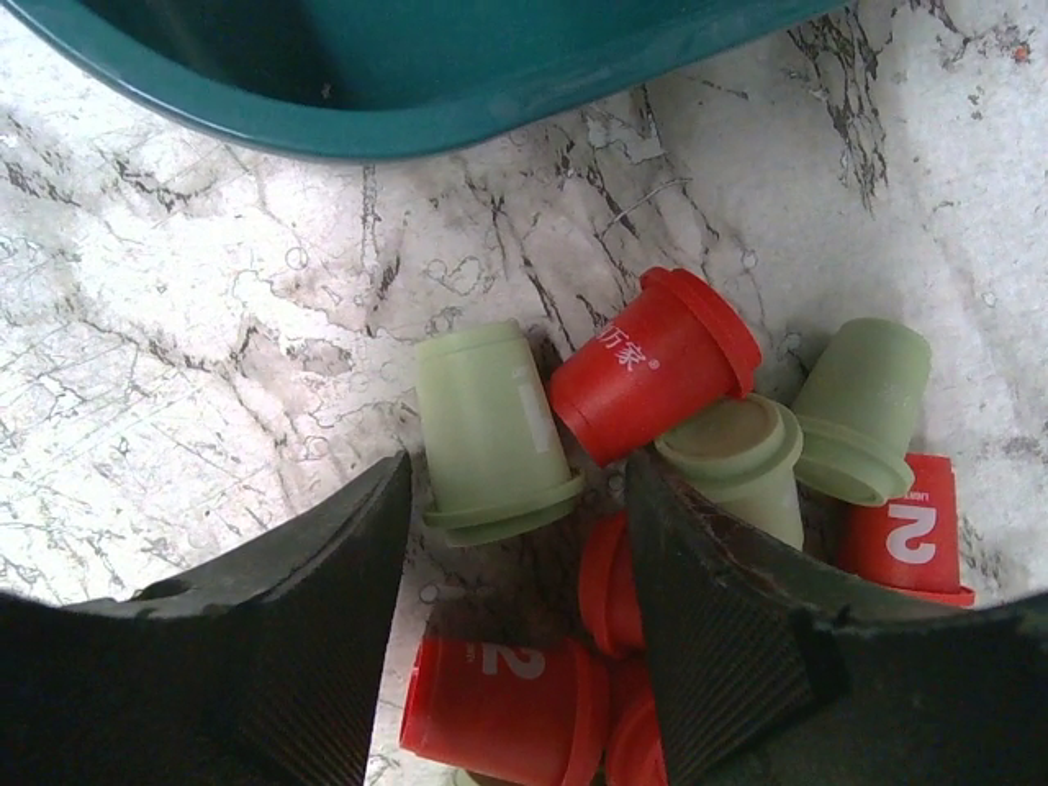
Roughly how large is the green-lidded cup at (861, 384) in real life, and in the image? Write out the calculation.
True size ≈ 4.8 cm
Endpoints: (844, 499), (872, 318)
Apparent size = √((872 − 844)² + (499 − 318)²) = 183 px
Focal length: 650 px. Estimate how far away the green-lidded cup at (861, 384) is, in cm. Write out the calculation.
Depth = focal length × true size / apparent size = 650 × 4.8 / 183 = 17.0 cm
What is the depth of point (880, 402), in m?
0.157
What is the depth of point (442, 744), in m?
0.140
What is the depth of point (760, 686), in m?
0.067
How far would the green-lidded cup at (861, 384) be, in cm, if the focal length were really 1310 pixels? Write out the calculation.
Depth = focal length × true size / apparent size = 1310 × 4.8 / 183 = 34.4 cm
